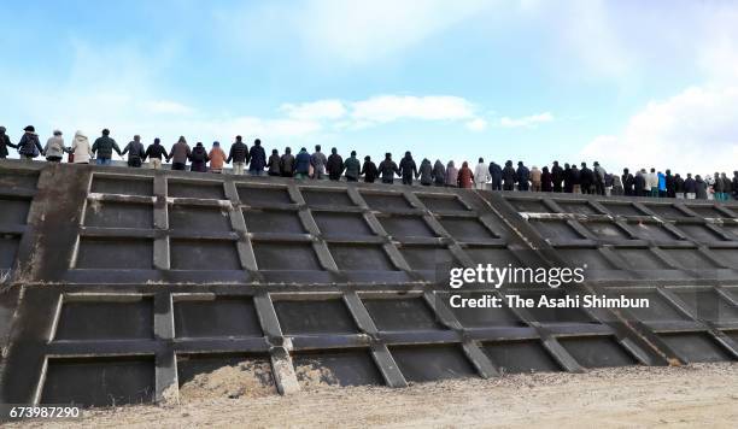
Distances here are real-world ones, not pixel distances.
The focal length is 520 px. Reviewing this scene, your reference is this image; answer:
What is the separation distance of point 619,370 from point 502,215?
6.47 metres

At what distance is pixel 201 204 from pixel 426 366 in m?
6.47

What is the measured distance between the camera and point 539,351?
984cm

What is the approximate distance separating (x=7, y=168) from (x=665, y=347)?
14597 mm

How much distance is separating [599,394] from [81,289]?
8.44 meters

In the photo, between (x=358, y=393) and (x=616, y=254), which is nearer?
(x=358, y=393)

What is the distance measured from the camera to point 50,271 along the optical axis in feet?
28.8

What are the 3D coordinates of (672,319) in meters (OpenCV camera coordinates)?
(6.94, 2.41, 11.91)

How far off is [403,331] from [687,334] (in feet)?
22.4

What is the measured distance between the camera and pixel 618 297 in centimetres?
1230

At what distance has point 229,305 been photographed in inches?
360

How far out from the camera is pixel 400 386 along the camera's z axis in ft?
26.1

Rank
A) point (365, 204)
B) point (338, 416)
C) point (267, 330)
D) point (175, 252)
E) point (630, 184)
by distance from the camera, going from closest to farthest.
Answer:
point (338, 416), point (267, 330), point (175, 252), point (365, 204), point (630, 184)

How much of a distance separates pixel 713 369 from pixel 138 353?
1041cm

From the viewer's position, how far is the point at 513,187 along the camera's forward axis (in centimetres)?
2100

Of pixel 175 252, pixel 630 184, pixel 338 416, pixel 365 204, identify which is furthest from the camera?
pixel 630 184

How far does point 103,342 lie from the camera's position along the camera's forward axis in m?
7.62

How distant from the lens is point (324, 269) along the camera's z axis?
10750mm

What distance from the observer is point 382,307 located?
10.1 m

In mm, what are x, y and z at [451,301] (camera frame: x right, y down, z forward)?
(1696, 1795, 10688)

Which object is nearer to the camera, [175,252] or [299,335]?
[299,335]

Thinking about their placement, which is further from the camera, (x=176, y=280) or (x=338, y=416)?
(x=176, y=280)

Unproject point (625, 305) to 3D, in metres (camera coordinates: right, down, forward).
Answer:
(5.95, 2.11, 12.09)
